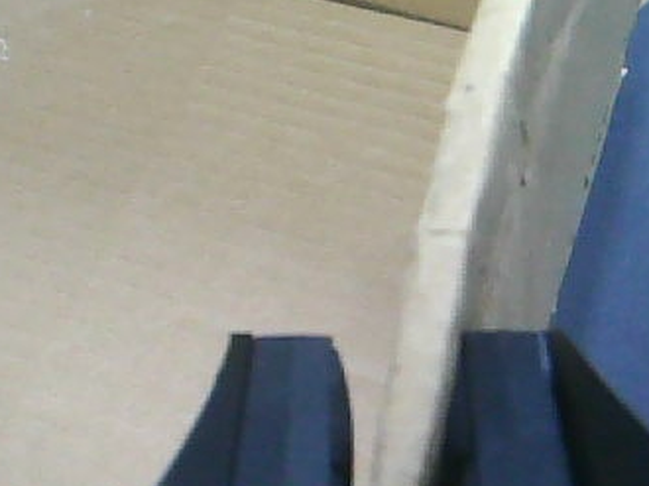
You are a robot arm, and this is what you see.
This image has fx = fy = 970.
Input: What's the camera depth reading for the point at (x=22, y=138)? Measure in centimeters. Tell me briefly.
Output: Roughly 35.2 cm from the viewpoint.
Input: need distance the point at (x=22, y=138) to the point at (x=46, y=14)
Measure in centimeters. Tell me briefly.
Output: Estimated: 5.5 cm.
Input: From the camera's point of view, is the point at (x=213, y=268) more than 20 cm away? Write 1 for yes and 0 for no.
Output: 1
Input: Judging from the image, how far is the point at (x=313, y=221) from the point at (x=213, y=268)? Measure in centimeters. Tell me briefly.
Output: Roughly 3.5 cm.
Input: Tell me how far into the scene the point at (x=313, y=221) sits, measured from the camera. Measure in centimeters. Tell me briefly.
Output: Depth: 31.6 cm.
